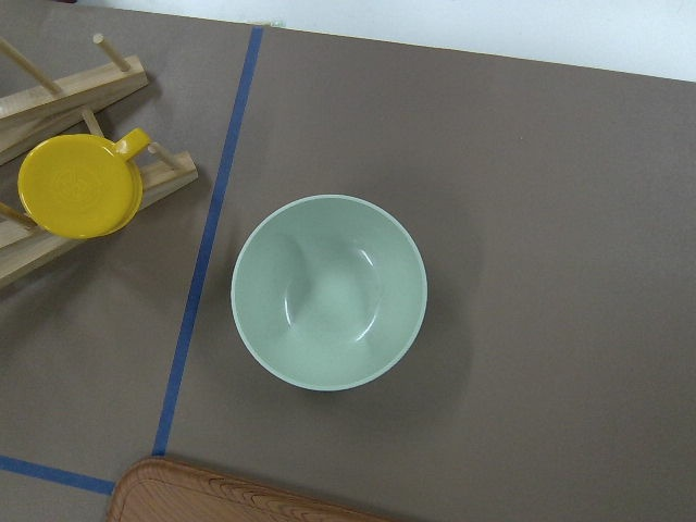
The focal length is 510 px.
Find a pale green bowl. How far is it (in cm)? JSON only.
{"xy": [330, 285], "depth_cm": 39.2}
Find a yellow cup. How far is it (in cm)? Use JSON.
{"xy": [78, 184], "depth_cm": 32.3}
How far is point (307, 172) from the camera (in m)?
0.418
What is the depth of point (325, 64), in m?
0.433
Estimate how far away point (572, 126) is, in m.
0.408
